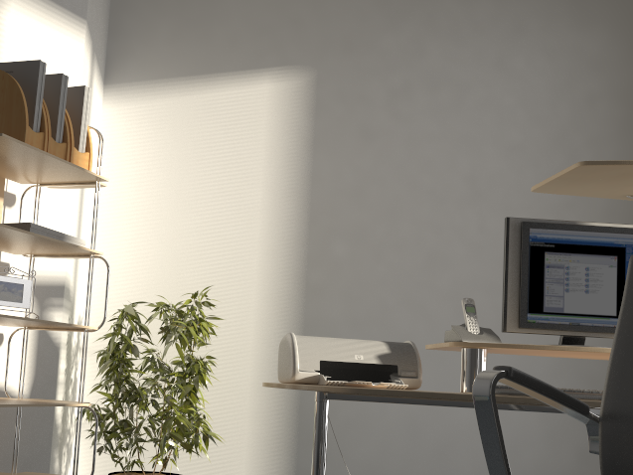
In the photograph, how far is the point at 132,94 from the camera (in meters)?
4.38

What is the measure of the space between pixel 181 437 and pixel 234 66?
77.1 inches

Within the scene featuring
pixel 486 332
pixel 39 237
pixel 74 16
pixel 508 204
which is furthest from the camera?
pixel 508 204

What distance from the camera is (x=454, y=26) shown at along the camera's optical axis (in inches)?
185

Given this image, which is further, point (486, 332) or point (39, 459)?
point (39, 459)

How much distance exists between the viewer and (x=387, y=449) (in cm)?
430

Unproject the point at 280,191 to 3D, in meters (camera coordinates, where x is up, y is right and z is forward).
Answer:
(0.23, -0.18, 4.42)

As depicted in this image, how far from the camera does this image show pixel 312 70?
14.9ft

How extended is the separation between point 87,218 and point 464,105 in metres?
2.00

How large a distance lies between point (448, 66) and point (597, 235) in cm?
199

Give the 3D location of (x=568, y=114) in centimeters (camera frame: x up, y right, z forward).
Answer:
(64, 133, 472)

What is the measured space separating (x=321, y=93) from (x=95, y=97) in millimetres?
1141

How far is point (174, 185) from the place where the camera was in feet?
14.2

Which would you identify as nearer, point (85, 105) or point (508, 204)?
point (85, 105)

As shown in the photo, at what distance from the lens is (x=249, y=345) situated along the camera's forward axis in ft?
14.0

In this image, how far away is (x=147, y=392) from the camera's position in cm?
359

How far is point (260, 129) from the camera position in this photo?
4455 mm

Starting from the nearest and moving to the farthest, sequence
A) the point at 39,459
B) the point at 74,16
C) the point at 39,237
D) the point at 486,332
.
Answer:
the point at 39,237, the point at 486,332, the point at 39,459, the point at 74,16

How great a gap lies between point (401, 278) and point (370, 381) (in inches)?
66.9

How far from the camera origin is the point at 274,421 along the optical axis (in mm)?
4242

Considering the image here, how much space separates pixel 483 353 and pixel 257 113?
2.16 meters

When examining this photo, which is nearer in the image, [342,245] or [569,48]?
[342,245]

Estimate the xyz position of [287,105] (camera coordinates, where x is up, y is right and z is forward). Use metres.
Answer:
(0.66, -0.15, 4.50)
